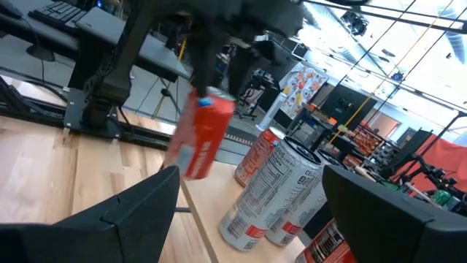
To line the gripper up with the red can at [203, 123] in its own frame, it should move 46 mm to the left and 37 mm down.
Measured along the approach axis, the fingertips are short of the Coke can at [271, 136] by 322 mm.
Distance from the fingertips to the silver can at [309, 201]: 261 mm.
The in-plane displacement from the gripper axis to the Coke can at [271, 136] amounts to 66 mm to the right and 108 mm down.
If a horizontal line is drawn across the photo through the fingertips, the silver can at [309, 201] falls below it.
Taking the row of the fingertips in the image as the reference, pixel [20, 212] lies below it.
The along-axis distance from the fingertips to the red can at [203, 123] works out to 186 mm.
